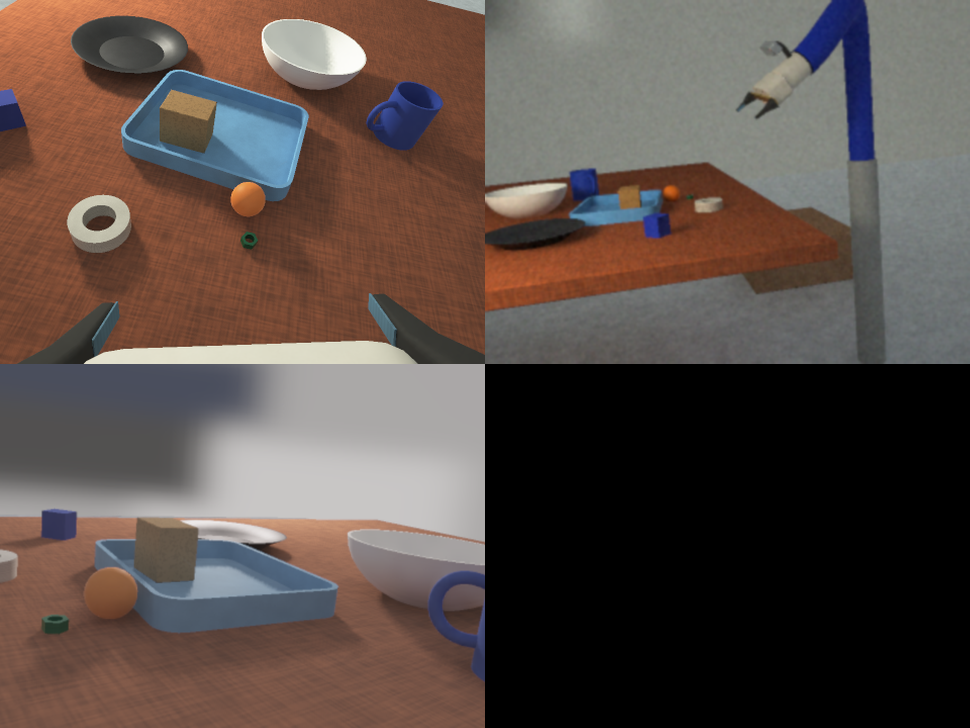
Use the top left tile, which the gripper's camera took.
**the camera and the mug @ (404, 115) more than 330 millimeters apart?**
yes

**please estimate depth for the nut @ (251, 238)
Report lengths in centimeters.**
38.8 centimeters

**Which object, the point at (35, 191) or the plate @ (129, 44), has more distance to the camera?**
the plate @ (129, 44)

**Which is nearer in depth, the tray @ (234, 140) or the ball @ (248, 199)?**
the ball

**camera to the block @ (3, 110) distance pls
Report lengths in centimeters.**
41.9 centimeters

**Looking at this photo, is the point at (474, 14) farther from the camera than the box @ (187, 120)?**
yes

